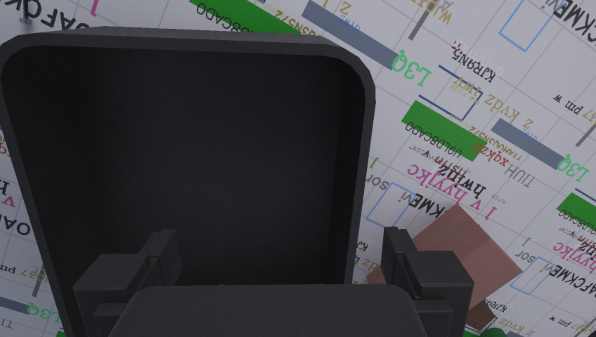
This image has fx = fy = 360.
> please estimate depth for the bin seen at (189, 152)
Use centimeters.
Around 29.2 centimeters
> please estimate depth for the bolt seen at (25, 14)
Use centimeters.
Around 24.2 centimeters
> please estimate depth for the point at (208, 114)
Use centimeters.
Around 28.0 centimeters
> please estimate depth for the point at (587, 312)
Use centimeters.
Around 40.2 centimeters
